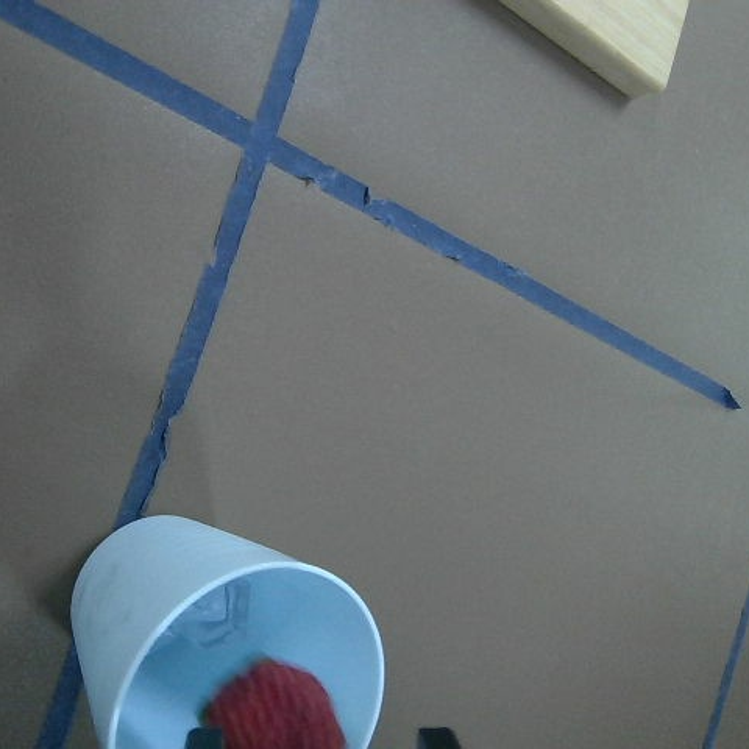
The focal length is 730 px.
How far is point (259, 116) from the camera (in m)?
0.254
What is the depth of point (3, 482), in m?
0.227
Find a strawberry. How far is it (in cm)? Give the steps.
Position in the image: (276, 706)
Opposite edges: (211, 703), (330, 703)
Apparent span = 330 - 211 = 119 px
Physical span ≈ 3.4 cm
Distance from the camera = focal length * physical span / apparent span = 730 * 3.4 / 119 = 20.9 cm
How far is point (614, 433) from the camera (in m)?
0.359
